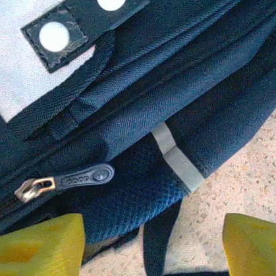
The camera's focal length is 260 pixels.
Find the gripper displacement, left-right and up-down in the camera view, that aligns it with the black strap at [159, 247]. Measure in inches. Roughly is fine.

right 0, down 3

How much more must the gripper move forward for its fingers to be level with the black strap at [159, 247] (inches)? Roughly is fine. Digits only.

2

